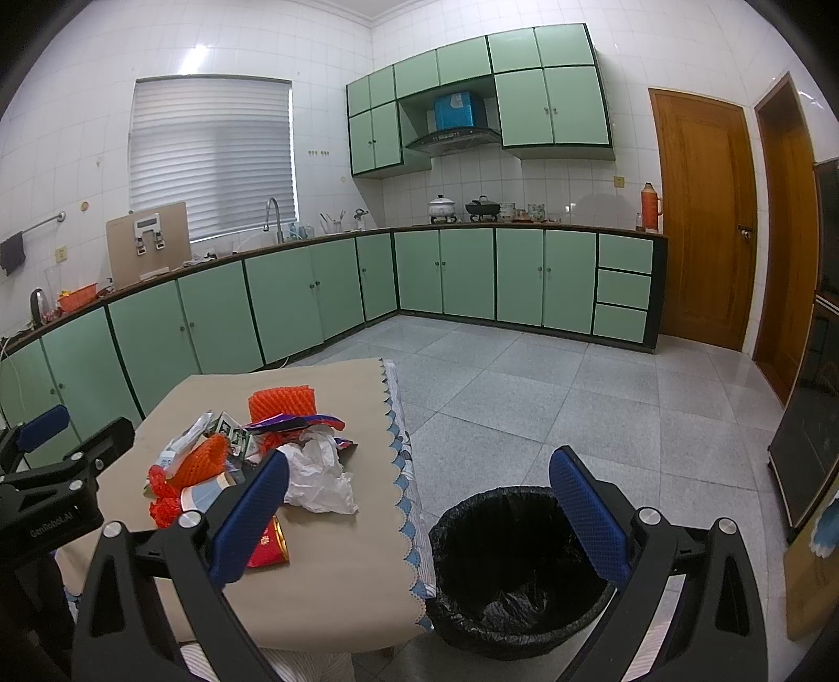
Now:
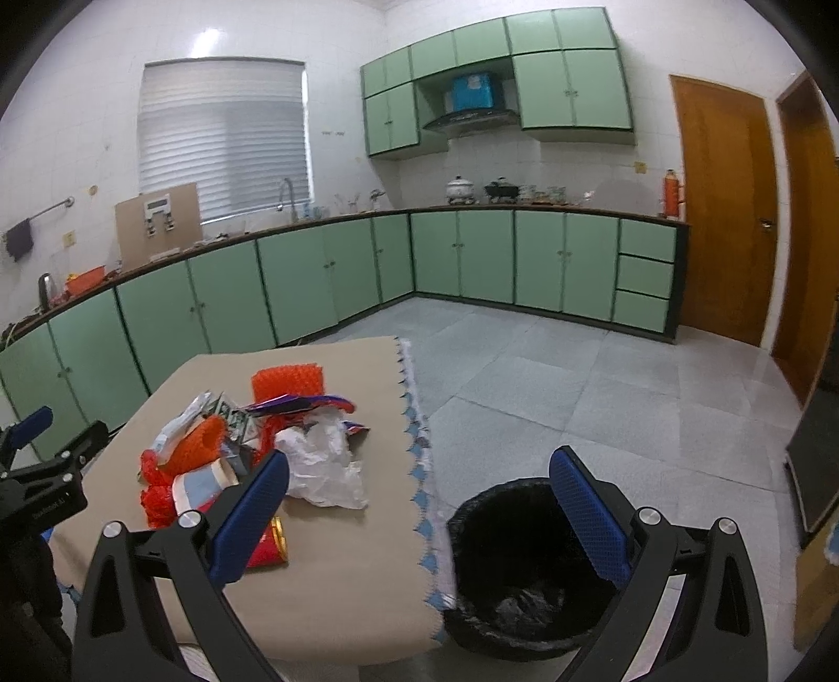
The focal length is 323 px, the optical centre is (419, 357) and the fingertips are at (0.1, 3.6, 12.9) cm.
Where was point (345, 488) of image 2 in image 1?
[338, 496]
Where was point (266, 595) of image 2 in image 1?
[266, 591]
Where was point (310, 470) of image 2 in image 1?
[307, 480]
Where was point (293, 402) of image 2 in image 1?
[289, 421]
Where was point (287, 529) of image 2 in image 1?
[287, 533]
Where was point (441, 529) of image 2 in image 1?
[423, 529]
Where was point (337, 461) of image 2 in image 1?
[330, 473]
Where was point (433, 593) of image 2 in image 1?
[417, 583]
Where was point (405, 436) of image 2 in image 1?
[389, 450]
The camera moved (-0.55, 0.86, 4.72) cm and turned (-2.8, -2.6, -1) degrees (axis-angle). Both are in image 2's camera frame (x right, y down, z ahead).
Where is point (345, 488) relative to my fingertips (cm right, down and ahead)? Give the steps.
Match in image 1: (338, 496)
Lens distortion: too large to triangulate
Estimated depth ≈ 29.6 cm
Right of the camera ≈ -7.4 cm
Down from the camera ≈ 13.0 cm
Offset = (right, down, depth) - fingertips = (-7.4, 13.0, 29.6) - (0.1, 3.6, 12.9) = (-7.5, 9.4, 16.7) cm
Would closing now pinch that exact spot? no
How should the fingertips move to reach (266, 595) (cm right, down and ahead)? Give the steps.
Match in image 1: (266, 591)
Lens distortion: significant, but it mostly cancels in the depth
With the camera's turn undone = (266, 591) rotated by (2.8, 2.6, 1) degrees = (285, 561)
Disparity in y = 561 - 595 = -34 px
Pixels from centre = 561 - 357 = 204 px
Depth = (focal length * move down - pixels from centre * move ahead) / disparity = (323 * 0.86 - 204 * 4.72) / (-34) = (277.78 - 962.88) / (-34) = -685.1 / (-34) = 20.2 cm
Right of the camera ≈ -13.5 cm
Down from the camera ≈ 20.9 cm
Offset = (right, down, depth) - fingertips = (-13.5, 20.9, 20.2) - (0.1, 3.6, 12.9) = (-13.6, 17.3, 7.3) cm
Would closing now pinch that exact spot? no
